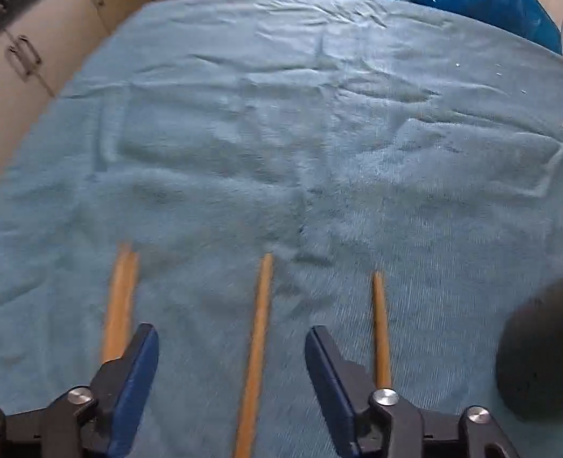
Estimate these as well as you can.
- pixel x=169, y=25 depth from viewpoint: 34.1 cm
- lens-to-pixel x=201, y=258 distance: 18.4 cm
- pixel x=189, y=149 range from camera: 22.7 cm
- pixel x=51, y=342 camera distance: 16.2 cm
